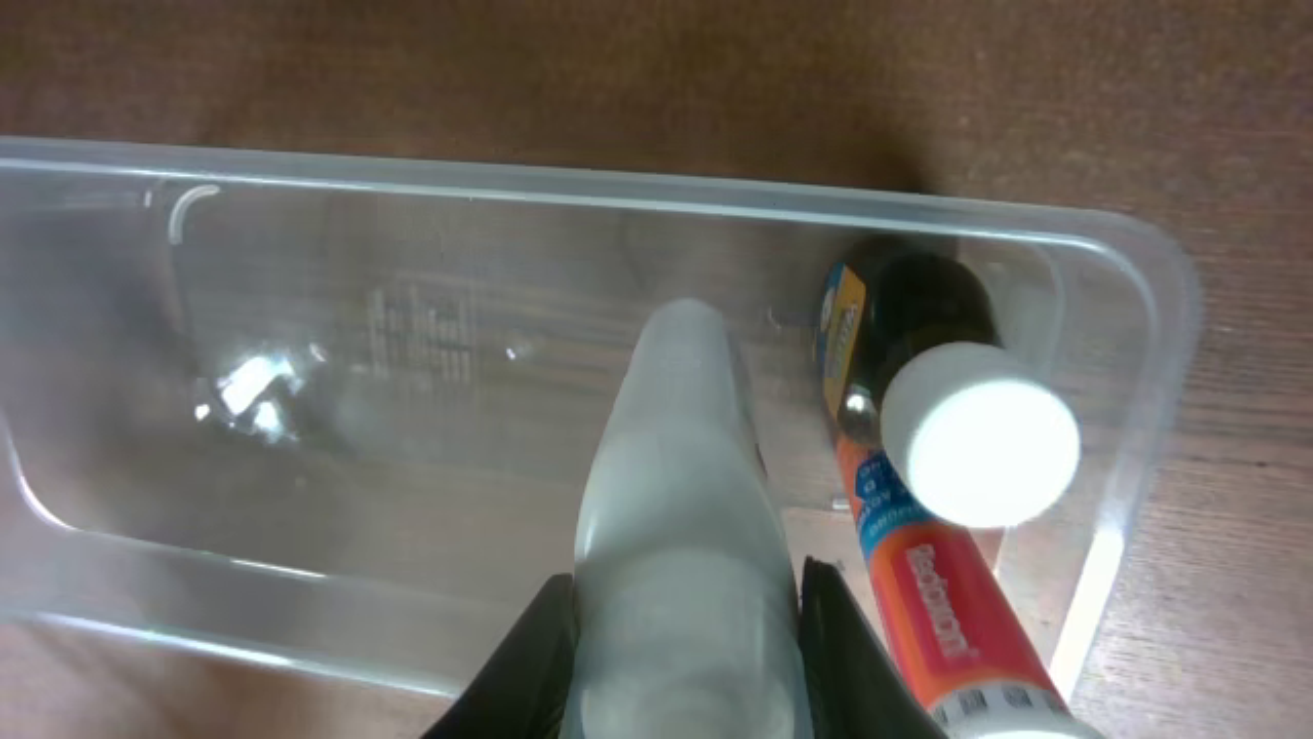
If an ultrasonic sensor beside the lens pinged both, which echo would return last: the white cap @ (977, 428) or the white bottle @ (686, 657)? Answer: The white cap.
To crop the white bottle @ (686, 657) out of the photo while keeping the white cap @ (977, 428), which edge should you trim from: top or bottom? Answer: Bottom.
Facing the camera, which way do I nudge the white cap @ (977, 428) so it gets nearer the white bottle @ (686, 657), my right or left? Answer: Right.
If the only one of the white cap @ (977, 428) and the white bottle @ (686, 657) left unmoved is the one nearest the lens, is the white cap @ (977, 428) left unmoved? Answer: No.
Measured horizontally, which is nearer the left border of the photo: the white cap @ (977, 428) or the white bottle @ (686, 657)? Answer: The white bottle.
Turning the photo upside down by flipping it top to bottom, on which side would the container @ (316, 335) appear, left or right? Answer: Left.
